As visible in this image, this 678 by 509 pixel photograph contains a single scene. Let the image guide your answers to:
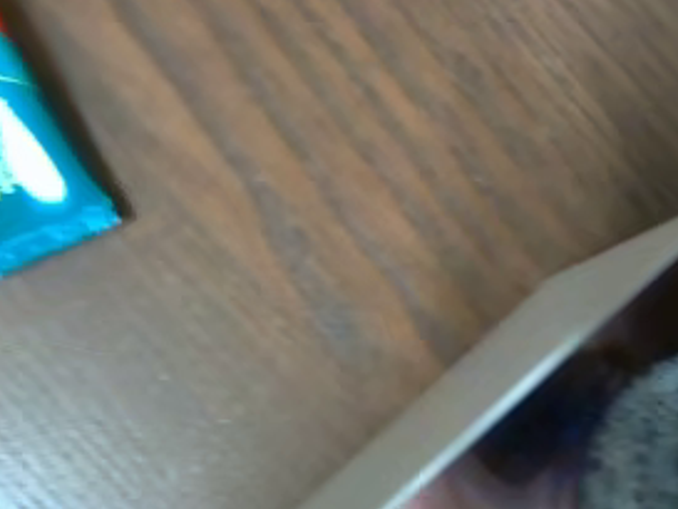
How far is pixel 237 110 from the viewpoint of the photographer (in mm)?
208

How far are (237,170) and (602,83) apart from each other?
0.332 ft

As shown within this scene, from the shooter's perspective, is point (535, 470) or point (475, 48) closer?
point (535, 470)

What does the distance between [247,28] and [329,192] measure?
0.155 feet

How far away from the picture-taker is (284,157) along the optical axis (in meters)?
0.207

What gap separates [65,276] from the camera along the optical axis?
197 millimetres

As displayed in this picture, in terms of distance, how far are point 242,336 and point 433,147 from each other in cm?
6.9

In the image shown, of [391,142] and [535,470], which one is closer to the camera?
[535,470]

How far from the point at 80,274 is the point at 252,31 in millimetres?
75

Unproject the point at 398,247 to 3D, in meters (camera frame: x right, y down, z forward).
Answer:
(0.016, -0.002, 0.205)

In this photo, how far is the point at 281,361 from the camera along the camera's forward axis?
197mm

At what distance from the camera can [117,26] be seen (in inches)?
8.26

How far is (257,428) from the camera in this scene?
0.636 feet

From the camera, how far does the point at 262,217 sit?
204 millimetres

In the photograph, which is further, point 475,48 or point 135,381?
point 475,48

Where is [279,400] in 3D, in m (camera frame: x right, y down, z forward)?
(-0.014, 0.036, 0.196)

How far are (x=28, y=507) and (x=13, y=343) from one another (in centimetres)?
3.8

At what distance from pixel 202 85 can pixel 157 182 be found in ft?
0.089

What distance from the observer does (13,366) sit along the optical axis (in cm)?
19.2

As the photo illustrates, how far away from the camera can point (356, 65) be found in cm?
21.3

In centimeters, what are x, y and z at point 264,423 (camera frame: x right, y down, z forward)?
(-1.7, 4.1, 19.4)
